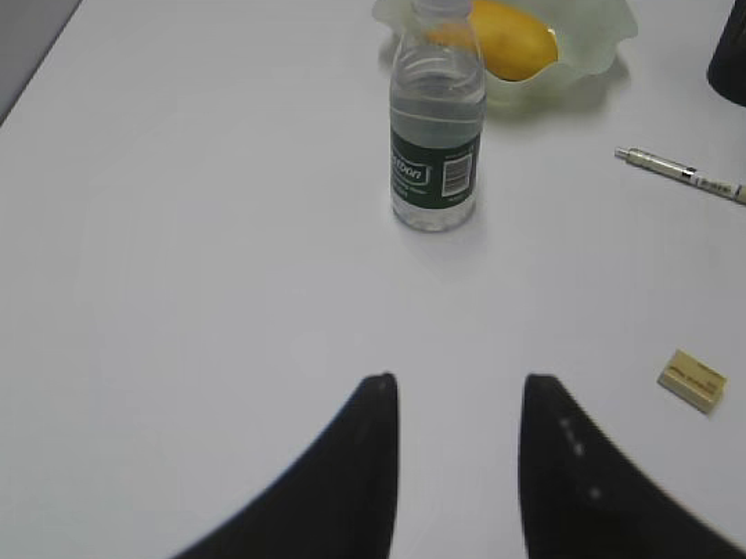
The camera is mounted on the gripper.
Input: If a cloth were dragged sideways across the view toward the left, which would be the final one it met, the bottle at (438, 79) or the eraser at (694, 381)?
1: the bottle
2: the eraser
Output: 1: the bottle
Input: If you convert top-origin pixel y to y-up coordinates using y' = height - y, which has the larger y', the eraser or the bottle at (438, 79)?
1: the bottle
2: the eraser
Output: 1: the bottle
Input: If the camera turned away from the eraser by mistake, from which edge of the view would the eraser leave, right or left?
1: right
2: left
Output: 1: right
